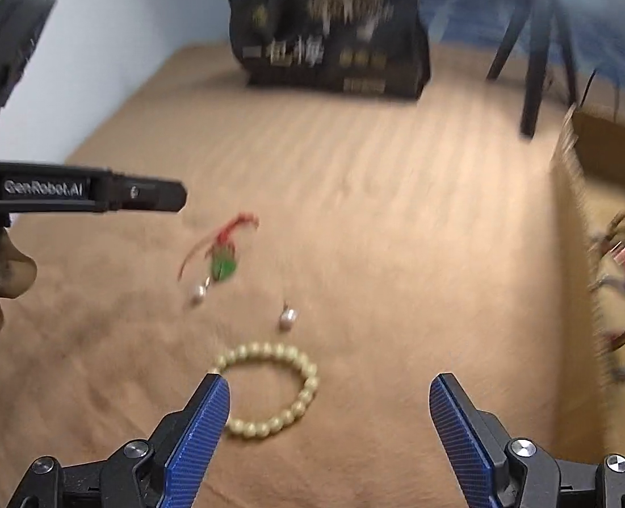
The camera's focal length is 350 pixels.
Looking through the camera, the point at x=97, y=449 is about eighteen centimetres away.
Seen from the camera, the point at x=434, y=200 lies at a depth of twenty-five centimetres.
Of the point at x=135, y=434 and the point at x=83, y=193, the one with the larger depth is the point at x=135, y=434.
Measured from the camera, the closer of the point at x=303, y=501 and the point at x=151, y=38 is the point at x=303, y=501.
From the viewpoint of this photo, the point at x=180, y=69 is fifty-three centimetres away.
